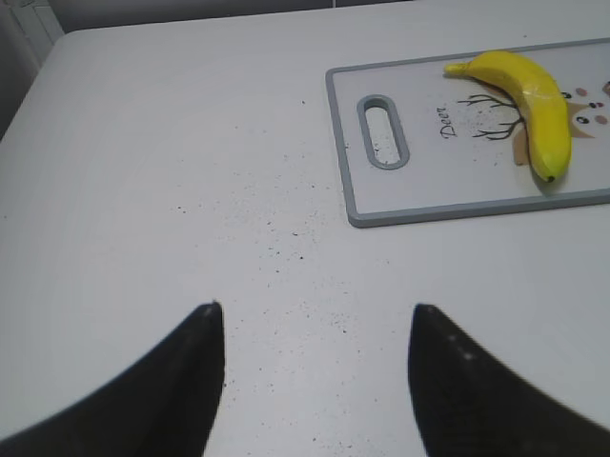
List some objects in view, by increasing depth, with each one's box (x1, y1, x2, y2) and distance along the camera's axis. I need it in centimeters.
- yellow banana: [444, 50, 571, 182]; 43.9 cm
- gray cutting board: [326, 39, 610, 228]; 45.3 cm

